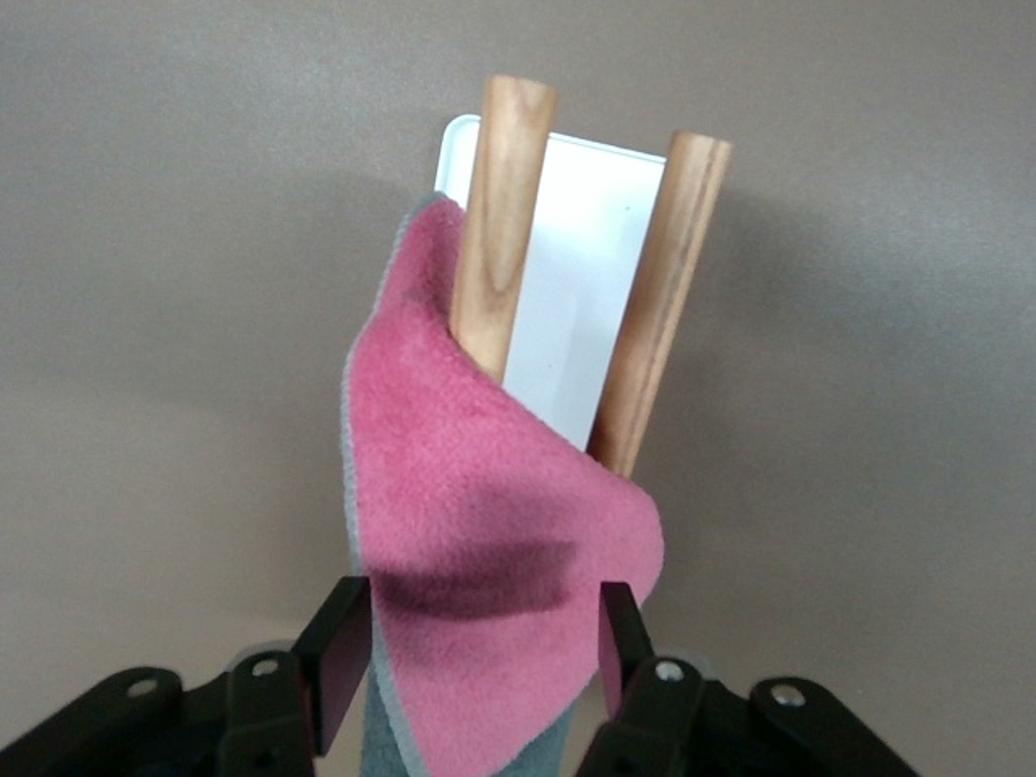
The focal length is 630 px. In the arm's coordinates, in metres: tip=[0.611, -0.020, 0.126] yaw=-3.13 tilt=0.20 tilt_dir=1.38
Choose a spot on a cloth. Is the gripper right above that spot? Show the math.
Cloth: at (488, 504)
Spot straight below the gripper: (483, 632)
Gap right in the picture: about 0.003 m
Gap up in the picture: about 0.040 m
Picture right, in the arm's axes = (cos(yaw), sin(yaw)) = (cos(-3.13), sin(-3.13)) = (-1.000, -0.012)
Picture up, in the arm's axes = (-sin(yaw), cos(yaw)) = (0.012, -1.000)
Move = gap right * picture right + gap up * picture up = 0.003 * (-1.000, -0.012) + 0.040 * (0.012, -1.000) = (-0.003, -0.040) m
New position = tip + move = (0.611, -0.020) + (-0.003, -0.040) = (0.608, -0.060) m
Distance to move = sqrt((-0.003)^2 + (-0.040)^2) = 0.040 m
Lined up (within 0.02 m)? 0.040 >= 0.02, so no
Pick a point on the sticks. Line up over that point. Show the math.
Sticks: at (504, 212)
Spot straight below the gripper: (483, 632)
Gap right in the picture: about 0.008 m
Gap up in the picture: about 0.105 m
Picture right, in the arm's axes = (cos(yaw), sin(yaw)) = (cos(-3.13), sin(-3.13)) = (-1.000, -0.012)
Picture up, in the arm's axes = (-sin(yaw), cos(yaw)) = (0.012, -1.000)
Move = gap right * picture right + gap up * picture up = 0.008 * (-1.000, -0.012) + 0.105 * (0.012, -1.000) = (-0.007, -0.105) m
New position = tip + move = (0.611, -0.020) + (-0.007, -0.105) = (0.604, -0.125) m
Distance to move = sqrt((-0.007)^2 + (-0.105)^2) = 0.105 m
Lined up before moving (within 0.02 m)? 0.105 >= 0.02, so no
